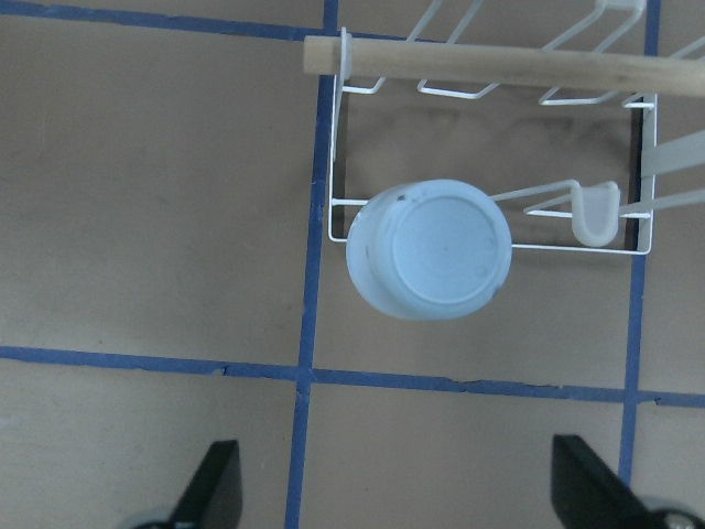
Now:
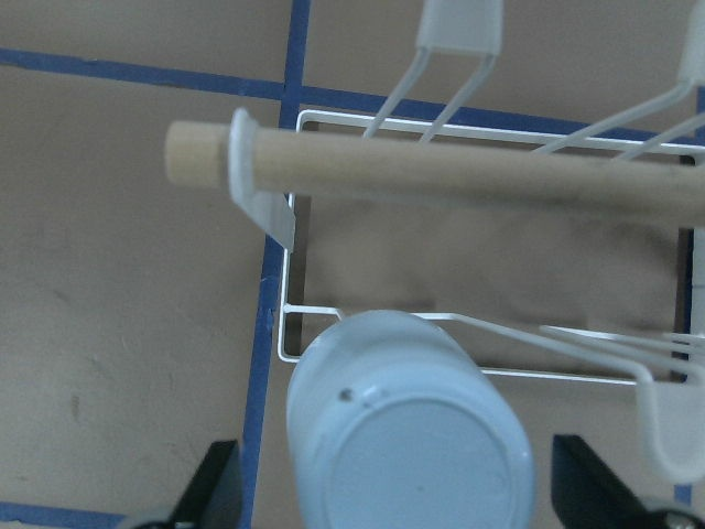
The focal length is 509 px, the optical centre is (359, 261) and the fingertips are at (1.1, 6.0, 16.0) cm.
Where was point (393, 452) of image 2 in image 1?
[430, 226]
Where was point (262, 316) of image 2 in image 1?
[314, 211]
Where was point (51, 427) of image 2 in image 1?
[159, 297]
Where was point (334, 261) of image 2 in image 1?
[367, 167]
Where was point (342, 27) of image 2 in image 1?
out of view
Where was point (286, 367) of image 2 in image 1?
[334, 247]
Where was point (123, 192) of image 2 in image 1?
[203, 117]
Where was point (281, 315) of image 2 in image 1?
[329, 207]
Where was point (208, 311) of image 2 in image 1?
[273, 207]
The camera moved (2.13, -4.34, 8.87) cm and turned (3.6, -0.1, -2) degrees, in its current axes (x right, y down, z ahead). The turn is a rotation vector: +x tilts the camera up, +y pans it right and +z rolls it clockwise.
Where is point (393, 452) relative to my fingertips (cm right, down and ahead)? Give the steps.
Same point in image 1: (430, 226)
Lens distortion: small
Corrected for the turn = (430, 226) rotated by (-3.6, 0.1, 2) degrees = (431, 261)
Shift in y = 261 - 452 = -191 px
Pixels from centre = 261 - 261 = 0 px
Depth = (focal length × move down - pixels from centre × move ahead) / shift = (509 × (-4.34) - 0 × 8.87) / (-191) = (-2209.06 - 0) / (-191) = -2209.06 / (-191) = 11.6 cm
Right of the camera = (x - centre x) × depth / focal length = (393 - 359) × 11.6 / 509 = 0.8 cm
Down from the camera = (y - centre y) × depth / focal length = (452 - 261) × 11.6 / 509 = 4.4 cm
Offset = (right, down, depth) - fingertips = (0.8, 4.4, 11.6) - (1.1, 6.0, 16.0) = (-0.3, -1.6, -4.4) cm
Between the fingers? no
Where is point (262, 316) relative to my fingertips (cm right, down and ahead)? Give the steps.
Same point in image 1: (314, 211)
Lens distortion: small
Corrected for the turn = (314, 211) rotated by (-3.6, 0.1, 2) degrees = (316, 242)
Shift in y = 242 - 316 = -74 px
Pixels from centre = 242 - 261 = -19 px
Depth = (focal length × move down - pixels from centre × move ahead) / shift = (509 × (-4.34) - (-19) × 8.87) / (-74) = (-2209.06 - (-168.53)) / (-74) = -2040.53 / (-74) = 27.6 cm
Right of the camera = (x - centre x) × depth / focal length = (262 - 359) × 27.6 / 509 = -5.3 cm
Down from the camera = (y - centre y) × depth / focal length = (316 - 261) × 27.6 / 509 = 3.0 cm
Offset = (right, down, depth) - fingertips = (-5.3, 3.0, 27.6) - (1.1, 6.0, 16.0) = (-6.4, -3.0, 11.6) cm
Between the fingers? no
